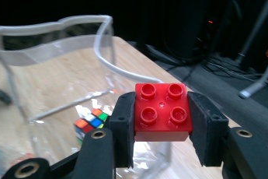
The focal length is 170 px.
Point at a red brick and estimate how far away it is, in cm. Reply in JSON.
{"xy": [162, 113], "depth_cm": 9.5}
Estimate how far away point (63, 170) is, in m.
0.062
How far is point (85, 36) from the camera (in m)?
0.314
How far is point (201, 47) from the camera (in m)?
1.878
